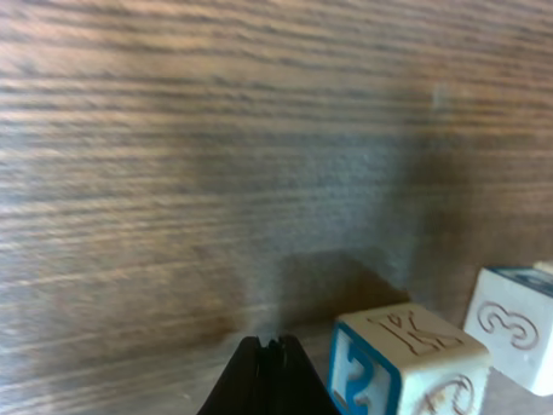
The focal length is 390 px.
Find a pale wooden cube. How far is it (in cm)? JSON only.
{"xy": [409, 364], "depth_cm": 9.3}
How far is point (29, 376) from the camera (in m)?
0.085
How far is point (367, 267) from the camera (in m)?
0.116
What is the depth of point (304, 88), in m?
0.093
